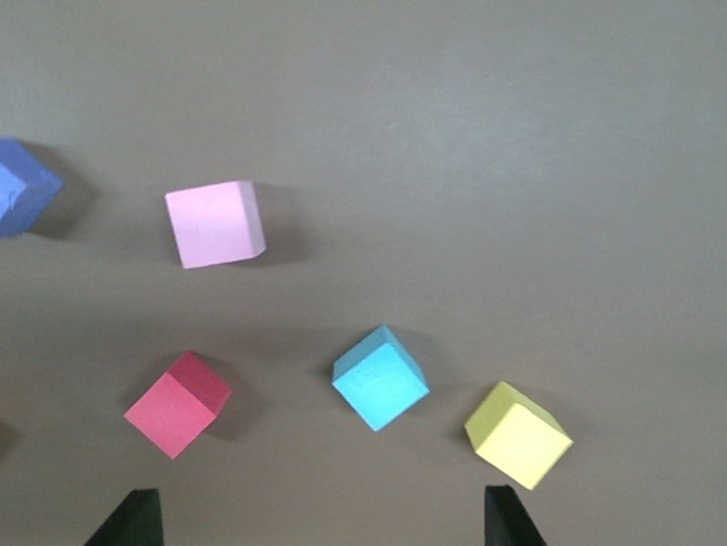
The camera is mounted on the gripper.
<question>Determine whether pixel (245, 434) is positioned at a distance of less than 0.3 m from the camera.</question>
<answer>No.</answer>
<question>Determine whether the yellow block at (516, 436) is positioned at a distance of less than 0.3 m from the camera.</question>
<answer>No.</answer>
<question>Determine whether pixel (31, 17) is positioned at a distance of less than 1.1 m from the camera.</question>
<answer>Yes.</answer>
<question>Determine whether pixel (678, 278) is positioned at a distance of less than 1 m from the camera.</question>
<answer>Yes.</answer>
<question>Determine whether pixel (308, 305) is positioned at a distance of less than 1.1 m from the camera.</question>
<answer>Yes.</answer>
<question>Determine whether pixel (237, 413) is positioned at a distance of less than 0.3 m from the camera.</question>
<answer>No.</answer>
